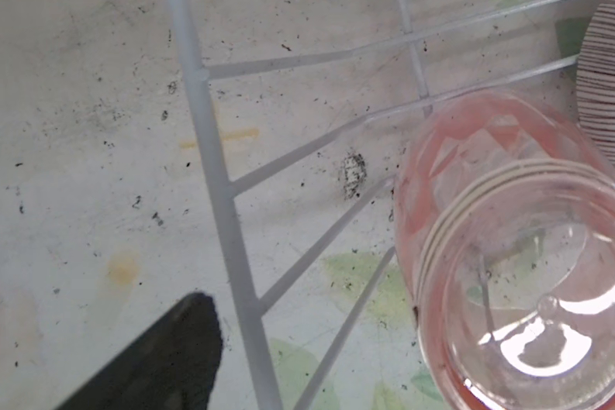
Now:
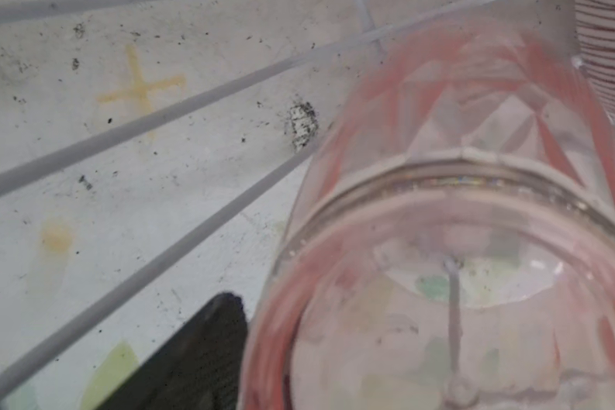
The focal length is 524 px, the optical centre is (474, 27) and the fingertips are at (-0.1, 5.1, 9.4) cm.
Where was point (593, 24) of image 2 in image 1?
[590, 99]
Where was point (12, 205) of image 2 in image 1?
[85, 238]
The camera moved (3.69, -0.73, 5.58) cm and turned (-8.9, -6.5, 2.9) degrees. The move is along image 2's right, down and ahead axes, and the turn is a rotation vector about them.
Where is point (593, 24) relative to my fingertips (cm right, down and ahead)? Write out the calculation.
Match in image 1: (590, 99)
Lens distortion: small
Without the rotation = (590, 99) rotated by (8.9, 6.5, -2.9) degrees = (655, 10)
Shift in x = 655 − 593 = 62 px
Pixels from centre = 655 − 474 = 181 px
Depth = (focal length × move right − pixels from centre × move ahead) / shift = (524 × 3.69 − 181 × 5.58) / 62 = (1933.56 − 1009.98) / 62 = 923.58 / 62 = 14.9 cm
Right of the camera = (x − centre x) × depth / focal length = (593 − 474) × 14.9 / 524 = 3.4 cm
Down from the camera = (y − centre y) × depth / focal length = (24 − 27) × 14.9 / 524 = -0.1 cm
Offset = (right, down, depth) − fingertips = (3.4, -0.1, 14.9) − (-0.1, 5.1, 9.4) = (3.5, -5.2, 5.5) cm
If I closed now, would that point be between the fingertips? no
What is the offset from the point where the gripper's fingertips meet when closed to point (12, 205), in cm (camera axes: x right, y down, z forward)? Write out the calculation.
Match in image 1: (85, 238)
Lens distortion: small
Without the rotation = (85, 238) rotated by (8.9, 6.5, -2.9) degrees = (194, 153)
Shift in x = 194 − 12 = 182 px
Pixels from centre = 194 − 474 = -280 px
Depth = (focal length × move right − pixels from centre × move ahead) / shift = (524 × 3.69 − (-280) × 5.58) / 182 = (1933.56 − (-1562.4)) / 182 = 3495.96 / 182 = 19.2 cm
Right of the camera ≈ -17.0 cm
Down from the camera ≈ 6.1 cm
Offset = (right, down, depth) − fingertips = (-17.0, 6.1, 19.2) − (-0.1, 5.1, 9.4) = (-16.9, 1.0, 9.8) cm
If I closed now, would that point be between the fingertips? no
